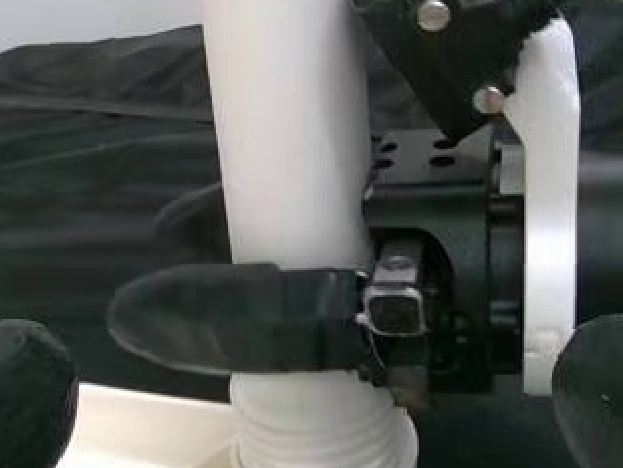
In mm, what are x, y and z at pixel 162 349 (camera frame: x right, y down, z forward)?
(-38, 29, 203)

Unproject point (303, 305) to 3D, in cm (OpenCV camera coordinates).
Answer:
(-0.2, 1.6, 18.7)

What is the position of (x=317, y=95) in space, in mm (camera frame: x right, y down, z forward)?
(1, -31, 187)

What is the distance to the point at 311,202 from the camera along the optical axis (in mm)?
194

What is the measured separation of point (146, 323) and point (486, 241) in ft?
0.28

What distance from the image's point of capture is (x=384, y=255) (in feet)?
0.62

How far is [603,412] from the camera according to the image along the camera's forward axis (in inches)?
3.75

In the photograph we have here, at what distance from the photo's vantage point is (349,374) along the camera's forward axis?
0.21 m

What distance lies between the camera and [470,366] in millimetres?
189

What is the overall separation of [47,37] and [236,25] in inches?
24.93

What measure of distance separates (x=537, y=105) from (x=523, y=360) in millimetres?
57

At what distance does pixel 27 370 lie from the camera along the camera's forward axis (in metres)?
0.09

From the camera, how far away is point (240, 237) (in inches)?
7.99

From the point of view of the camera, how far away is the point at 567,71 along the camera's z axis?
16.8cm

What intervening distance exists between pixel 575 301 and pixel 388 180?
0.163ft

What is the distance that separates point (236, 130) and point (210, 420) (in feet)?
0.34

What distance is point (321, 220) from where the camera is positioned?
19.6cm

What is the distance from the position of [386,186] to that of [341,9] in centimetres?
4.1
